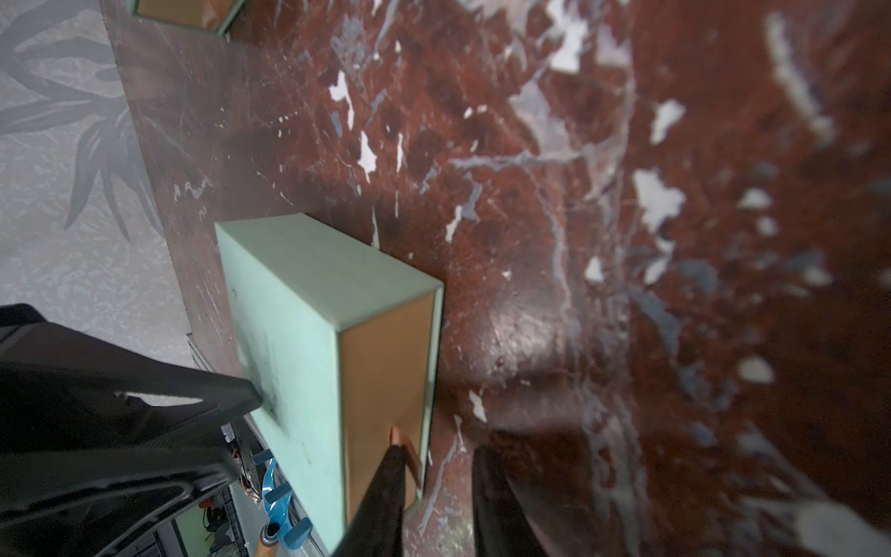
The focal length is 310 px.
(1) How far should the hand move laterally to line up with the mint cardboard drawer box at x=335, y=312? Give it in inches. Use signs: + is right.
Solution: -0.9
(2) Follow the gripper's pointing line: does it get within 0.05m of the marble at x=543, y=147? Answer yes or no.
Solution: no
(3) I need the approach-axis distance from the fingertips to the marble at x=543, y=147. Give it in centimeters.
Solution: 0.6
